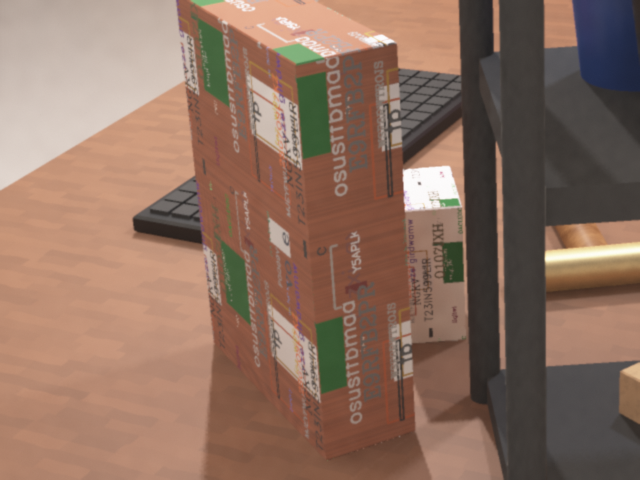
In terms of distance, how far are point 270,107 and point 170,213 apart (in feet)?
1.145

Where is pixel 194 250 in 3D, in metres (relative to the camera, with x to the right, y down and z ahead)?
(-0.089, 0.007, 1.089)

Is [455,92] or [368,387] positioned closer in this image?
[368,387]

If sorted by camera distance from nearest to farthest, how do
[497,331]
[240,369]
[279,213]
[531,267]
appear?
1. [531,267]
2. [279,213]
3. [497,331]
4. [240,369]

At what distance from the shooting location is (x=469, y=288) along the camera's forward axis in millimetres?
849

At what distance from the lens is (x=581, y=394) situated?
845 millimetres

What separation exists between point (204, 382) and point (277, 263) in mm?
127

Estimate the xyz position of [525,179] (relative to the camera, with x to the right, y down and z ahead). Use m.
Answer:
(0.083, -0.024, 0.620)

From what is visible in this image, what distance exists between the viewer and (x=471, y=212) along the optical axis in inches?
32.54

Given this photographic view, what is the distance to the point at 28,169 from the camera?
2.936 meters

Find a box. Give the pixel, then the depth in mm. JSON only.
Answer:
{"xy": [303, 212], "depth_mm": 774}

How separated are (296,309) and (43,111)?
249.8 centimetres

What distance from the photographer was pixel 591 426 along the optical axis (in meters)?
0.815

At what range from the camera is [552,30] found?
1.489m

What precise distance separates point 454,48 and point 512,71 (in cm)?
86.6

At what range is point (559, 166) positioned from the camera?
65.2 centimetres

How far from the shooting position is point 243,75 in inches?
31.59

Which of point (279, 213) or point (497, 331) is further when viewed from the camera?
point (497, 331)
